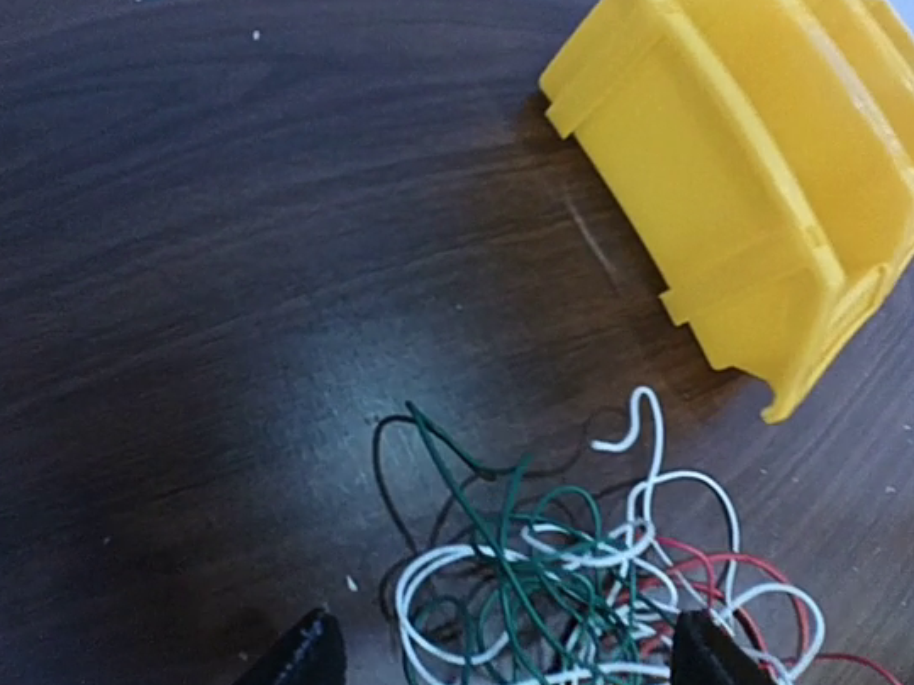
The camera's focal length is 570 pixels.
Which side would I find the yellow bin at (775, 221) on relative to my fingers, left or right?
right

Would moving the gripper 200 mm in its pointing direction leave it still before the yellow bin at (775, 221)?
no

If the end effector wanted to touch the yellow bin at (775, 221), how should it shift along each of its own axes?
right by 85 mm, up by 56 mm and forward by 105 mm

